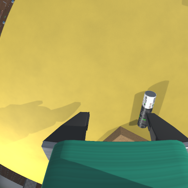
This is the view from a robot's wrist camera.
Q: Of the point at (104, 122) and the point at (162, 100), which has the smaller depth?
A: the point at (162, 100)
Q: Estimate the distance between the camera and the battery seen at (146, 107).
A: 0.202 m
Q: Please report how much more distance separates the camera from the point at (32, 165) than from the point at (141, 14).
A: 0.237 m
Q: For the log: distance between the point at (162, 100) and the battery seen at (146, 107)?
A: 0.035 m
Q: distance from camera to the point at (95, 4)?
A: 0.148 m
Q: What's the range from the camera to the point at (18, 83)?
A: 0.220 m
Q: I want to know how far the point at (117, 33) is from the camera.
A: 0.165 m
